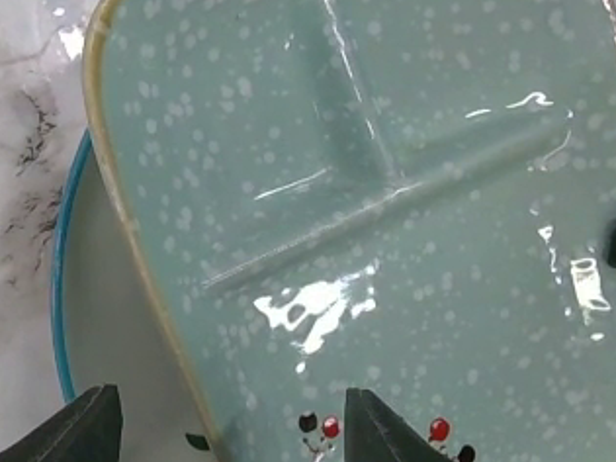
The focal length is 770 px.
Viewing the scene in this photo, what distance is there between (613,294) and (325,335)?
85 mm

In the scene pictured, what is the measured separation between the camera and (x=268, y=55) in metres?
0.179

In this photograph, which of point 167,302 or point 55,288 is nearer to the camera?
point 167,302

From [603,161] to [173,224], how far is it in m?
0.117

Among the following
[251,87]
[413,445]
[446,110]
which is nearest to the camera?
[413,445]

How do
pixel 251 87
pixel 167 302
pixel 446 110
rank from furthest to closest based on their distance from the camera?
pixel 446 110, pixel 251 87, pixel 167 302

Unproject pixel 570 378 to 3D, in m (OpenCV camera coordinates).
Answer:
(0.074, 0.042, 0.217)

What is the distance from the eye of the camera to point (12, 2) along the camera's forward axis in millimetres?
202

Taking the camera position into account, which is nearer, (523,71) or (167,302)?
(167,302)

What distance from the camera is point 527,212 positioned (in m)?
0.210

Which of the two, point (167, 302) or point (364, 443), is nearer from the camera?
point (364, 443)

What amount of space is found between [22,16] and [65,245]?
0.216 feet

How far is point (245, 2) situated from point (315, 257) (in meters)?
0.059

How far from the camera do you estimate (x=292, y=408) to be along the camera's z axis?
0.181 m

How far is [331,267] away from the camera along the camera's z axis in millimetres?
187

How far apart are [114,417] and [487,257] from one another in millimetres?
112

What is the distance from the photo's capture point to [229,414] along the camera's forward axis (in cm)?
16.4

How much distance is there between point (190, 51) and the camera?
0.166m

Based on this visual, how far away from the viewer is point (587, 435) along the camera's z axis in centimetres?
21.9

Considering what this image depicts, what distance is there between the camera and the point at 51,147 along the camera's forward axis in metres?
0.207

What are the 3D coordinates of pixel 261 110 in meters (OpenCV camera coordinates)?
(-0.011, -0.027, 0.180)

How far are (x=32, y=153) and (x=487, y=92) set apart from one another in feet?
0.398

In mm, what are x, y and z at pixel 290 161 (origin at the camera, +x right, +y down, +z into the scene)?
(-4, -16, 185)
